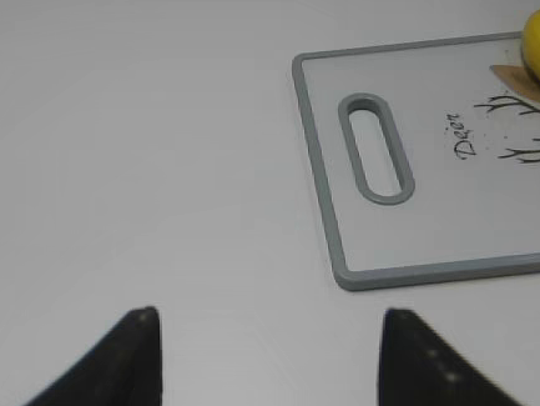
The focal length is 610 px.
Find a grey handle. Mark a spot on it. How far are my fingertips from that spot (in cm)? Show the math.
Where the fingertips would meet: pixel (269, 356), depth ≈ 12.0 cm
Grey handle: pixel (369, 103), depth ≈ 48.2 cm
Forward = object depth - fingertip depth = 48.2 - 12.0 = 36.2 cm
Right of the fingertips ≈ 8.6 cm
Down from the fingertips ≈ -10.1 cm
Total distance = √(forward² + right² + down²) = √(36.2² + 8.6² + (-10.1)²) = 38.6 cm
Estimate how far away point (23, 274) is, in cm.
40.4
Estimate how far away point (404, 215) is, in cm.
41.0
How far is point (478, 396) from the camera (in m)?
0.086
